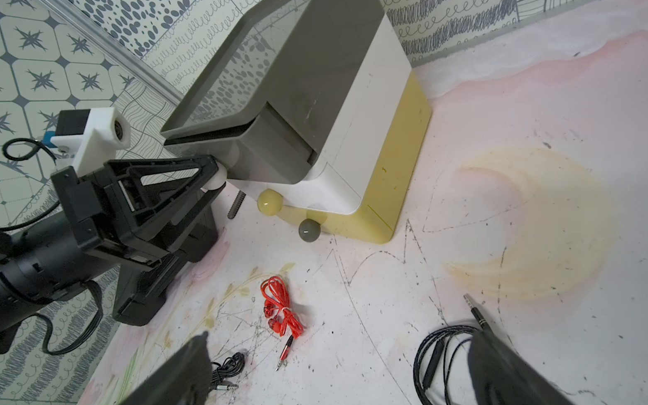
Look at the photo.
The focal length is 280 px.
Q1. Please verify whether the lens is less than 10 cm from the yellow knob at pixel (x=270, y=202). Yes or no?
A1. no

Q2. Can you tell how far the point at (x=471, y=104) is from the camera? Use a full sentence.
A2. From the viewpoint of this photo, the point at (x=471, y=104) is 34.3 cm away.

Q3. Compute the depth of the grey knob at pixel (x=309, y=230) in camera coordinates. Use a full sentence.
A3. Along the camera's viewing axis, the grey knob at pixel (x=309, y=230) is 35.7 cm out.

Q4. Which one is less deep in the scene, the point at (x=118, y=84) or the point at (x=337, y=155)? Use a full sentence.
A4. Between the point at (x=118, y=84) and the point at (x=337, y=155), the lens is nearest to the point at (x=337, y=155).

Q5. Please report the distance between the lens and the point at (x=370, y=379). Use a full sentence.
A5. The point at (x=370, y=379) has a depth from the camera of 27.1 cm.

